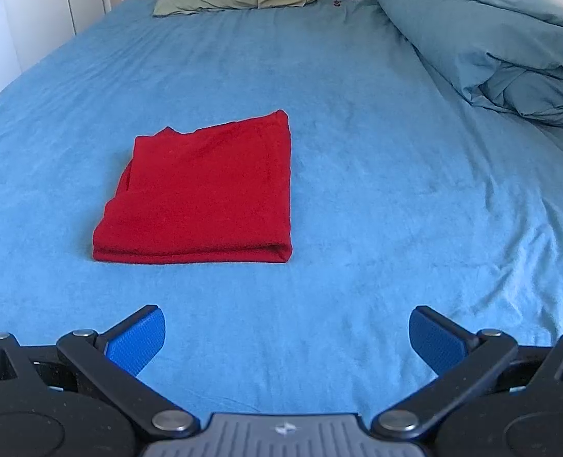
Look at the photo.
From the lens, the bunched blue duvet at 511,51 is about 22.8 inches away.
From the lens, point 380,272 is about 15.8 inches away.
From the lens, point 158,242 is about 16.6 inches away.
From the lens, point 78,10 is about 55.4 inches away.
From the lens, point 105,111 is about 29.1 inches away.
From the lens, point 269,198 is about 19.0 inches away.
